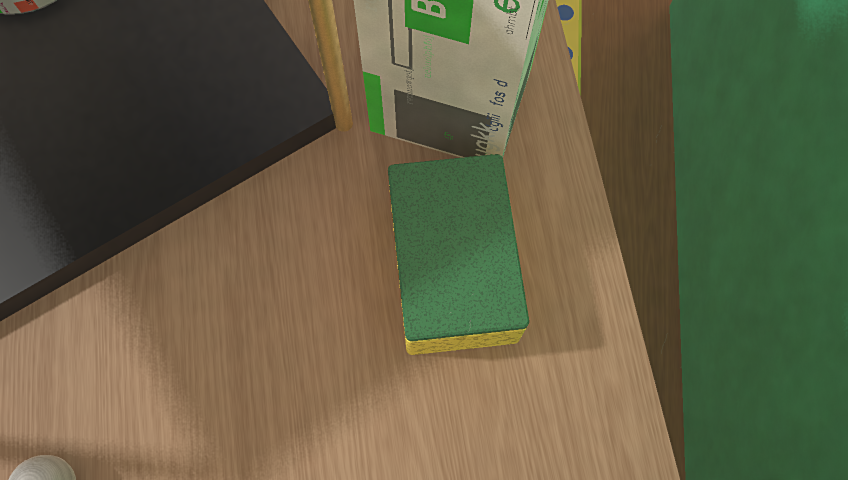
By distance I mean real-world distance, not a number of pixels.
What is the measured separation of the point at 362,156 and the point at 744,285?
1.785ft

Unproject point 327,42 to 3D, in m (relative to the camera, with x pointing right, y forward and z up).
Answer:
(-0.043, 0.341, 0.089)

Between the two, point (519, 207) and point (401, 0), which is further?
point (519, 207)

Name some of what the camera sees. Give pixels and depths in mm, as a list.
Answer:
- sponge [456, 254]: 357 mm

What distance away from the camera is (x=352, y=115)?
0.42m

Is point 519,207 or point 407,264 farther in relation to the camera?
point 519,207

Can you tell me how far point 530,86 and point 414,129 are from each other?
0.253ft

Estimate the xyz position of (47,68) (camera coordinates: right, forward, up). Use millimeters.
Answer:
(-205, 415, 93)

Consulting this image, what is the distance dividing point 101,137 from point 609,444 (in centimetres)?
30.2

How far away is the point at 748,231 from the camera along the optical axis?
0.80 meters

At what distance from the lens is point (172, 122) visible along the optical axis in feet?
1.32

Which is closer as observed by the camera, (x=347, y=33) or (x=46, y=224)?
(x=46, y=224)

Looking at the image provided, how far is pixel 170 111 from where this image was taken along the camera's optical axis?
406mm

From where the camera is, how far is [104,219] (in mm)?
385

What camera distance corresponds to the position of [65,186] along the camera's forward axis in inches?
15.40

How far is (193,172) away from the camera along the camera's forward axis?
0.39 meters

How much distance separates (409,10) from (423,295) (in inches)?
4.95

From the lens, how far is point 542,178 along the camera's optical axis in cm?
41.3
